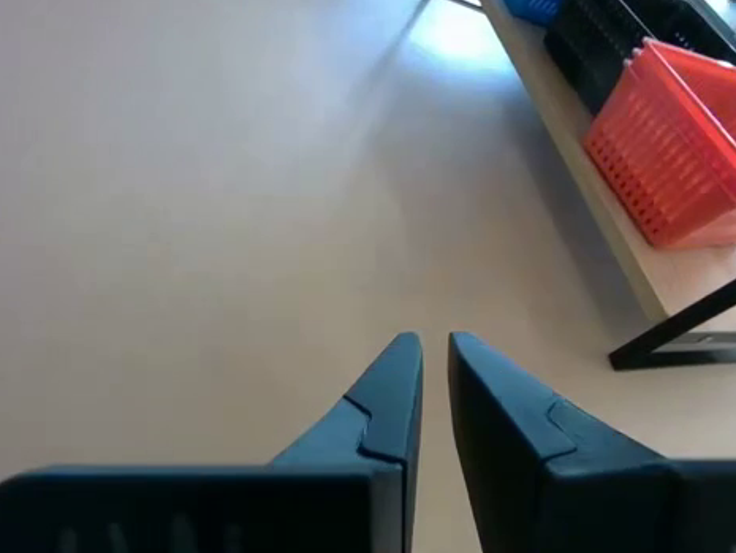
Input: Of point (204,422) and point (515,268), which is a longer way from the camera?
Output: point (515,268)
Input: Quick one: depth of point (249,61) (cm)? Number only.
Output: 31.2
Input: Determine whether point (173,482) or point (676,374) is closer to the camera.
Output: point (173,482)
Input: What's the distance from my viewpoint to point (274,200) (cm)? Number only.
Output: 26.1
